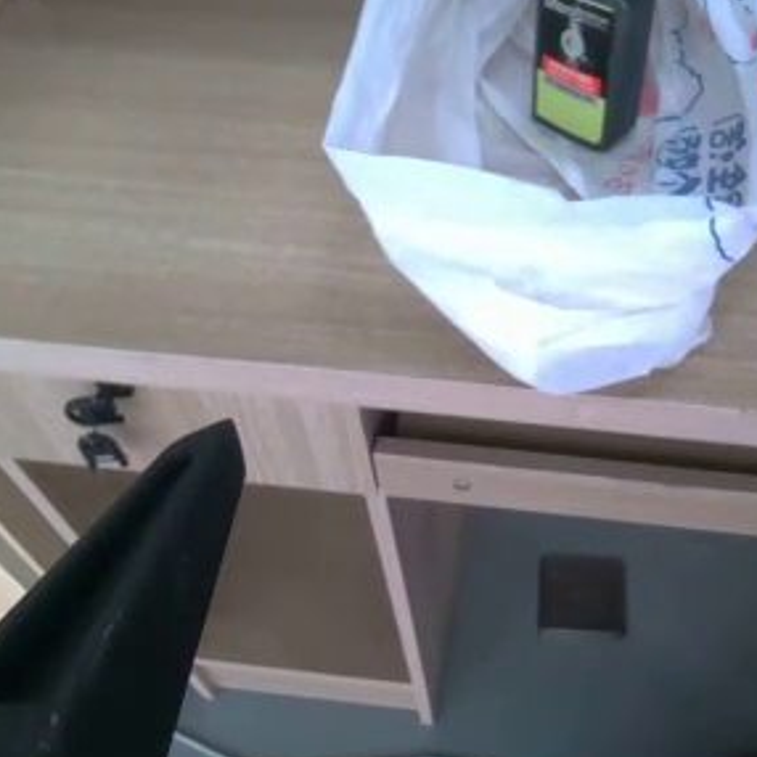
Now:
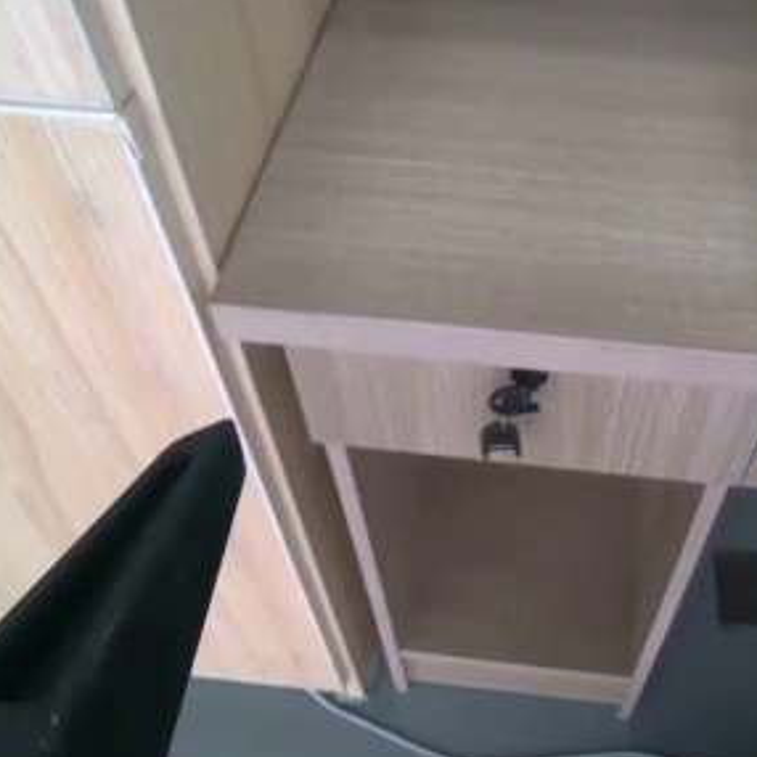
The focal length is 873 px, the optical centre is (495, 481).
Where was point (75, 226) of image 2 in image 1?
out of view
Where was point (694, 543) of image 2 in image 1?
[387, 551]
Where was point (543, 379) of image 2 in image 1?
[130, 392]
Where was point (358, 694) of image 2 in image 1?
hidden
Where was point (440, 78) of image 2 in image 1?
[78, 86]
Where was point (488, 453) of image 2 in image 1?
[97, 463]
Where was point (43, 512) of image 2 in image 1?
out of view
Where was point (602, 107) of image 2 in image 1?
[231, 114]
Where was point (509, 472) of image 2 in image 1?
hidden
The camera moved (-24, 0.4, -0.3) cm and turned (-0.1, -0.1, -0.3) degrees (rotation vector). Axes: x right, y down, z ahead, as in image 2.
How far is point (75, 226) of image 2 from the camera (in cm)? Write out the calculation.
In image 1: out of view, so can't triangulate
Depth ~ 43.8 cm
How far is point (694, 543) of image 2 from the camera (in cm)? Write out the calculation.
In image 1: (387, 551)
Lens distortion: small
Corrected for the turn = (387, 551) rotated by (0.1, 0.1, 0.3) degrees = (388, 549)
Parallax in x = 388 - 694 = -306 px
Pixels from centre = 388 - 495 = -107 px
Depth = (focal length * move right - pixels from centre * move ahead) / parallax = (873 * (-24) - (-107) * (-0.3)) / (-306) = (-20952 - 32.1) / (-306) = -20984.1 / (-306) = 68.6 cm
